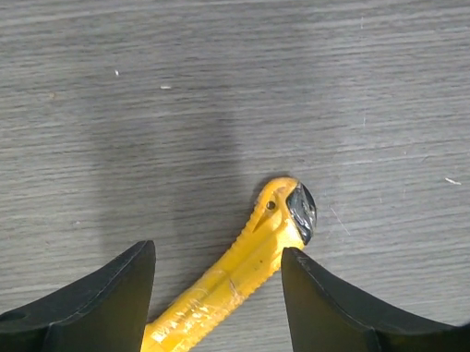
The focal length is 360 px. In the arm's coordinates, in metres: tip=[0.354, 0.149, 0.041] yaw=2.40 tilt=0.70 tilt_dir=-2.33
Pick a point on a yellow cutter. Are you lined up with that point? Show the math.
Yellow cutter: at (282, 221)
Going straight down, the gripper lands at: (216, 238)
Offset right in the image ≈ 0.029 m
Offset up in the image ≈ 0.011 m
Image right, in the arm's axes = (cos(yaw), sin(yaw)) = (cos(2.40), sin(2.40)) = (-0.737, 0.675)
Image up, in the arm's axes = (-sin(yaw), cos(yaw)) = (-0.675, -0.737)
Move = offset right · image right + offset up · image up = 0.029 · (-0.737, 0.675) + 0.011 · (-0.675, -0.737) = (-0.029, 0.011) m
Target = tip + move = (0.354, 0.149) + (-0.029, 0.011) = (0.325, 0.160) m
Distance to move = √((-0.029)² + 0.011²) = 0.031 m
Lined up (within 0.02 m)? 0.031 ≥ 0.02, so no
